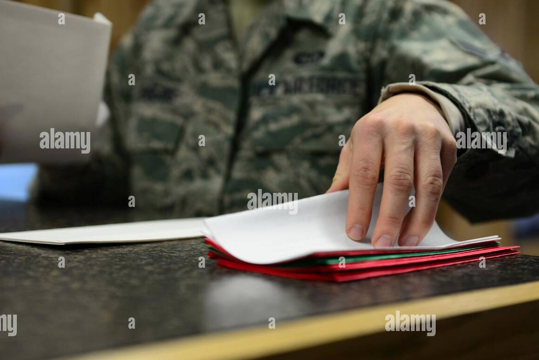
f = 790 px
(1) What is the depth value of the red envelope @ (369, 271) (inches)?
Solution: Maybe 20.7 inches.
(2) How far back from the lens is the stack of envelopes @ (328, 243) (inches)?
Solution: Close to 21.7 inches.
